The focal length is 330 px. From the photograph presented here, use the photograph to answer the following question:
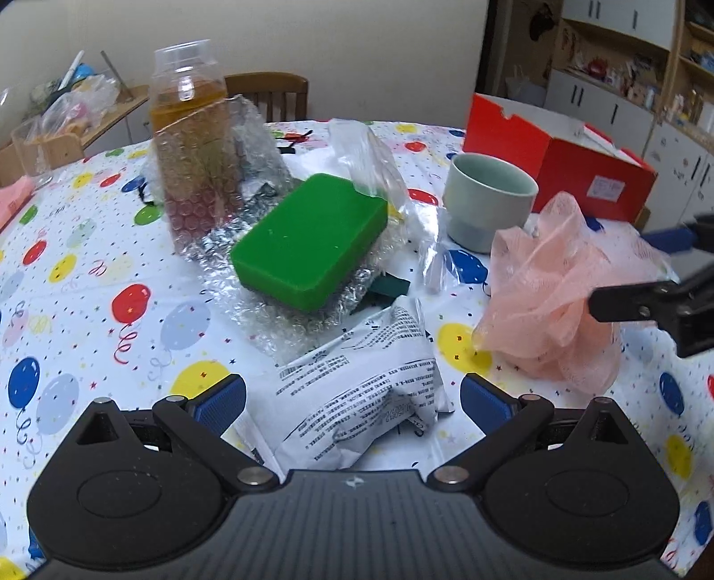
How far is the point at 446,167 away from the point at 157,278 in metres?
0.41

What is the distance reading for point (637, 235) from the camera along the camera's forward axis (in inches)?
15.64

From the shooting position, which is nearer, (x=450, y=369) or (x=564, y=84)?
(x=450, y=369)

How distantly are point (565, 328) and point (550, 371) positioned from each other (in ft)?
0.17

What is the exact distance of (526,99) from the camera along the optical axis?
2.28 meters

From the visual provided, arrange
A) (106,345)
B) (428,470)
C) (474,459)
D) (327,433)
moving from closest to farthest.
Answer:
1. (474,459)
2. (327,433)
3. (428,470)
4. (106,345)

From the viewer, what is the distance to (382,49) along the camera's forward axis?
1.01 metres

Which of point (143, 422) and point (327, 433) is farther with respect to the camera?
point (327, 433)

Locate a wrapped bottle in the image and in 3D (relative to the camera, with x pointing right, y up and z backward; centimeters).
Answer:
(192,147), at (-11.7, 10.9, -20.7)

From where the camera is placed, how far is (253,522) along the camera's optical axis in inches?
1.78

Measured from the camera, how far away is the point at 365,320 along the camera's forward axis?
22.8 cm

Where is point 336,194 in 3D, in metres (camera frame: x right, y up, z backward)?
(-0.012, 0.077, -0.241)

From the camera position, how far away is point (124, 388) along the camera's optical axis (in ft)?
0.61

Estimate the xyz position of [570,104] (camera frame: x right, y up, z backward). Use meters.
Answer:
(1.586, 1.406, -1.748)

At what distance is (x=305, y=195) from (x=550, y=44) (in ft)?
10.66

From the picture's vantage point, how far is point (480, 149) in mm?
469

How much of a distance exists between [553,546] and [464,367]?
0.19 meters

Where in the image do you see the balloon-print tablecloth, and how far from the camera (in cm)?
(89, 277), 25.8 cm

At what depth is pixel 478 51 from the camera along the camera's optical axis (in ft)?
3.46
